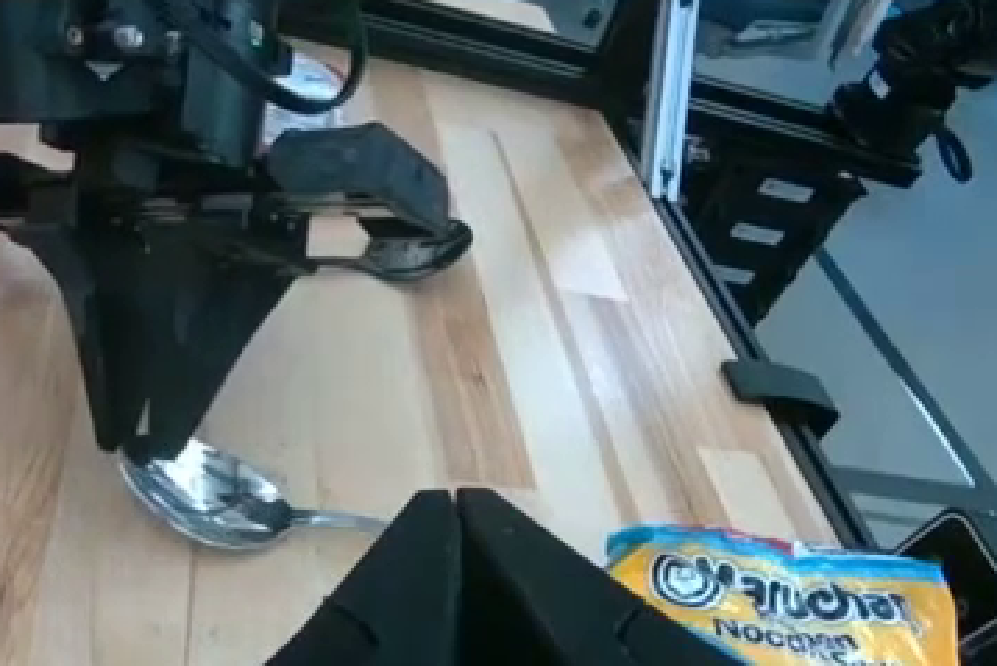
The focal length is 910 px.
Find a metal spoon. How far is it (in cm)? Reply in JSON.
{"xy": [199, 489], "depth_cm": 29.5}
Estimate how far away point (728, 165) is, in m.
0.682
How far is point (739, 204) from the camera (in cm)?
70.3
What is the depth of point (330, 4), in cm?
58.3
